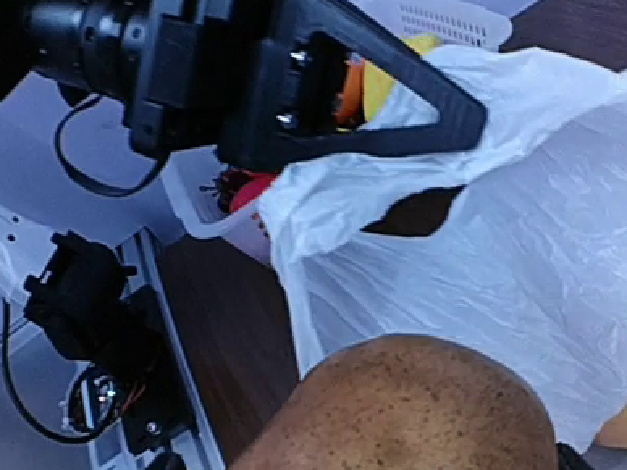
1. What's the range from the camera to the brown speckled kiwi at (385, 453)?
about 7.4 cm
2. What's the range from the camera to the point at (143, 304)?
about 57.0 cm
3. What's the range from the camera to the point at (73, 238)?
about 42.9 cm
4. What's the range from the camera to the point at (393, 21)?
about 63.3 cm
